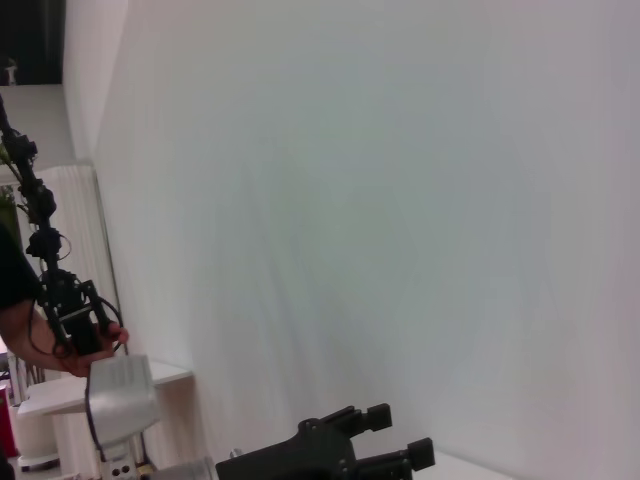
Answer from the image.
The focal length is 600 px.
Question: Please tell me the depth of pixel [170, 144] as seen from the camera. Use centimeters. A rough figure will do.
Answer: Around 147 centimeters.

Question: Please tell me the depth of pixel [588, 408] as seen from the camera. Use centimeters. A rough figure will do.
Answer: Around 51 centimeters.

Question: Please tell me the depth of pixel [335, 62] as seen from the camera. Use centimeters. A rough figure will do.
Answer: Around 78 centimeters.

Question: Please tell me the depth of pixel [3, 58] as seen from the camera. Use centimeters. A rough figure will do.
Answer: Around 331 centimeters.

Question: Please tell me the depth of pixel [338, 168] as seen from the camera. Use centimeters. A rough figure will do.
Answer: Around 80 centimeters.

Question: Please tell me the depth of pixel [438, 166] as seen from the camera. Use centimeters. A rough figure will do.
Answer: Around 63 centimeters.

